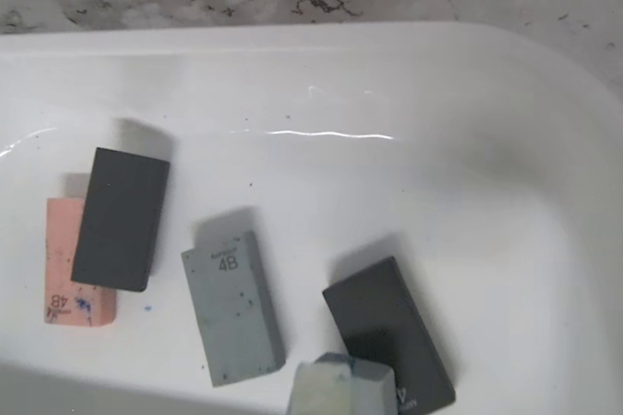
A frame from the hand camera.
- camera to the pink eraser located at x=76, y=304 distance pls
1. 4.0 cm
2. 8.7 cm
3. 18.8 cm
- 3.
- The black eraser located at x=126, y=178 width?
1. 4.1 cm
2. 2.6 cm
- 2.
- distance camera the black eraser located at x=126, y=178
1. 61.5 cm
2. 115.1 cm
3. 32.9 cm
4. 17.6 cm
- 4.
